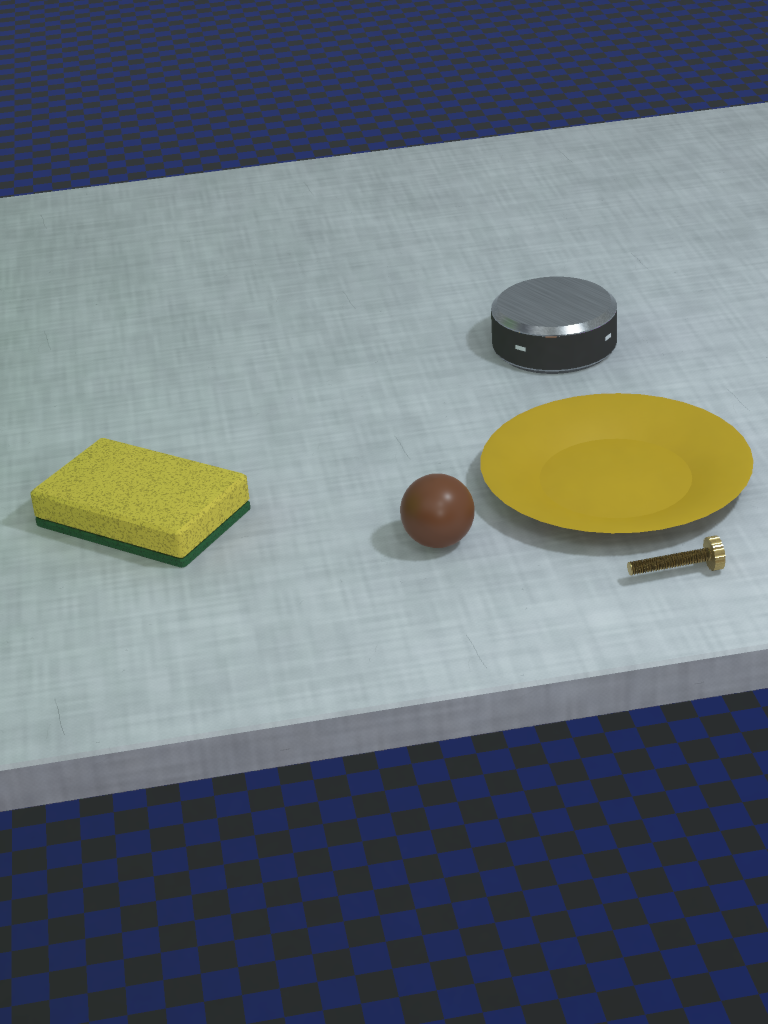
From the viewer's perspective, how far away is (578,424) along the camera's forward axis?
113.4 centimetres

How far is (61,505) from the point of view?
42.13 inches

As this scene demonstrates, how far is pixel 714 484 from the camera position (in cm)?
106.3

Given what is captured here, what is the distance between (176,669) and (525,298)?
409 mm

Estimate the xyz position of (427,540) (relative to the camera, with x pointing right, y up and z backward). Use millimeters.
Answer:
(25, -16, -1027)

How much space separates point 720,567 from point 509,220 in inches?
20.07

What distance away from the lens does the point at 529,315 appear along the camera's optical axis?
1211mm

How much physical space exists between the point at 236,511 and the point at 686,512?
26.5 cm

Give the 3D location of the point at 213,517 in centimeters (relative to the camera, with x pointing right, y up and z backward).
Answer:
(-9.9, -0.3, -105.8)

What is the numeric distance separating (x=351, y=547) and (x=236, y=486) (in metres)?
0.08

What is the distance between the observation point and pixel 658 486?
1.08 meters

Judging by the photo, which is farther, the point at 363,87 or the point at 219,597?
the point at 363,87

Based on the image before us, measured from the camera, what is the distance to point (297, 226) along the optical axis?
1447mm

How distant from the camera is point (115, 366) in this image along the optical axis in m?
1.26

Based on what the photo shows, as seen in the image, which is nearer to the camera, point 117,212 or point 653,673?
point 653,673

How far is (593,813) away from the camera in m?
1.76

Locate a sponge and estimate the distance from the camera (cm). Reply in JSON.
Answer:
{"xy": [141, 501], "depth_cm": 106.1}

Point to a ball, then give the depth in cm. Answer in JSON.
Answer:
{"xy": [437, 510], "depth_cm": 101.8}

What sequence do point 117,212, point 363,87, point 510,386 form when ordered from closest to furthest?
point 510,386, point 117,212, point 363,87
